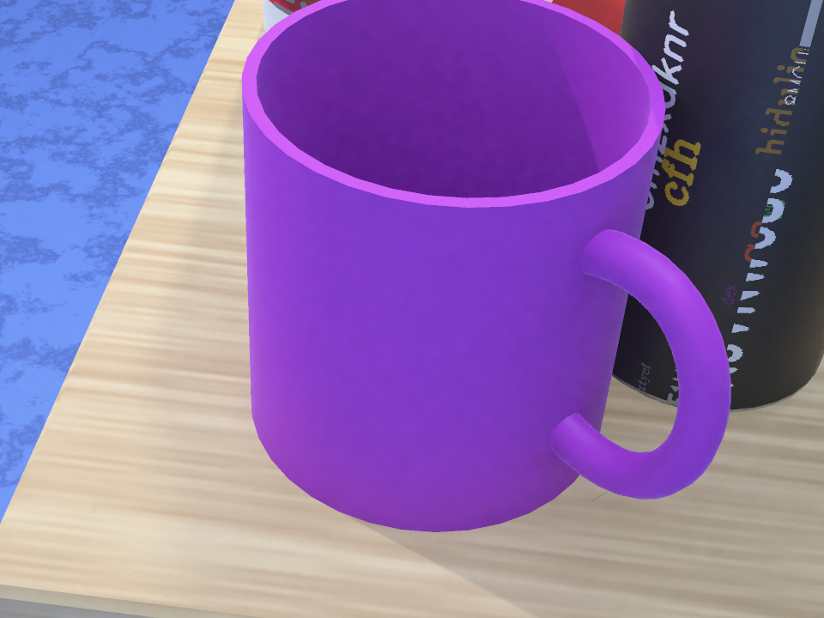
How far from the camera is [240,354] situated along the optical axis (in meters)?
0.35

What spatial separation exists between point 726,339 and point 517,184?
6.5 centimetres

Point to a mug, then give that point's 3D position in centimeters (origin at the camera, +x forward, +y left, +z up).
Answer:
(458, 299), at (26.6, -0.9, 0.2)

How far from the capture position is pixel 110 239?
6.037 feet

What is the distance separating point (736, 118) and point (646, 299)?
0.171ft

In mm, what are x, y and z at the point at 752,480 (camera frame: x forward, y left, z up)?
(329, -82, -41)

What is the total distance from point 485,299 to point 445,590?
0.07 metres

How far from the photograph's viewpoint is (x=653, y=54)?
294mm

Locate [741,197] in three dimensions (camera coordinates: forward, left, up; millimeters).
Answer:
(299, -72, 24)

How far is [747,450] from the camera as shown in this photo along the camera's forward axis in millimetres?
336

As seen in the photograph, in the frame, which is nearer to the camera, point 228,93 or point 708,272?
point 708,272

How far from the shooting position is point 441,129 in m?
0.34

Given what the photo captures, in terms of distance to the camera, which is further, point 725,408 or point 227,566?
point 227,566

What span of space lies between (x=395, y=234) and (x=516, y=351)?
39 millimetres

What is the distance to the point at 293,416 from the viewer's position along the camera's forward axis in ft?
1.00

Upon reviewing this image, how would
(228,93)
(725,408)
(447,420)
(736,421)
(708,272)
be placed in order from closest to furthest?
(725,408), (447,420), (708,272), (736,421), (228,93)

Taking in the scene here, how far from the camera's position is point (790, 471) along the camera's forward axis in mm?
332

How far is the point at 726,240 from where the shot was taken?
12.08 inches
